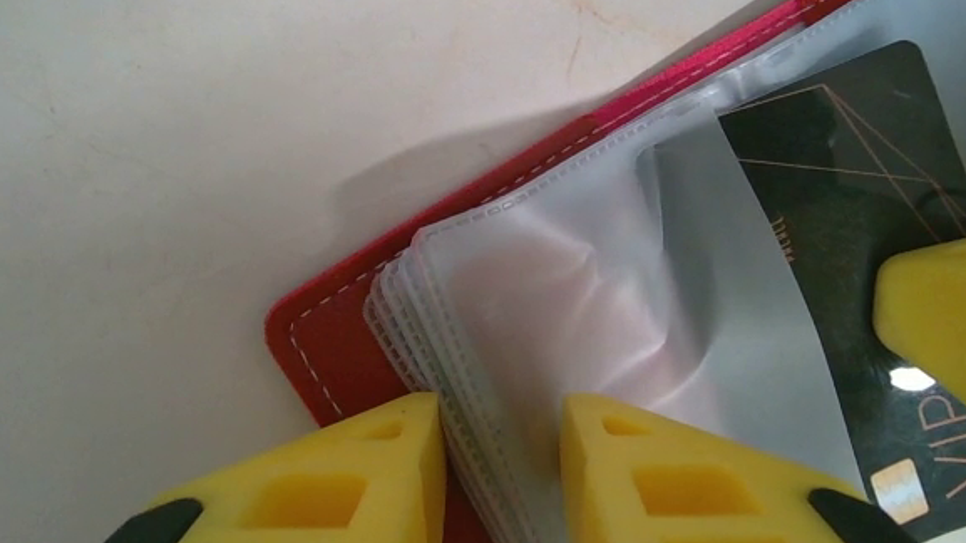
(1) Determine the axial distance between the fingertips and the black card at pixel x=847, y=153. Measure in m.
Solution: 0.028
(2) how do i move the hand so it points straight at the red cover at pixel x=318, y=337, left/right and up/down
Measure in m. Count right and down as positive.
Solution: (-0.026, -0.013)
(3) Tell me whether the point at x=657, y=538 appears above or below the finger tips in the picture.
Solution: below
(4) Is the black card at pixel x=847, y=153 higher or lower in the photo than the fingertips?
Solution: higher
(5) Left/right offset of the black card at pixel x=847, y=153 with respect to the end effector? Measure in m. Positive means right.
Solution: +0.055
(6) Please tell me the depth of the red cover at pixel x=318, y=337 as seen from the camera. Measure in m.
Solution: 0.092
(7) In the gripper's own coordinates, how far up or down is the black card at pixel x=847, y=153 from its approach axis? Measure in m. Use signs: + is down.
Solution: -0.031
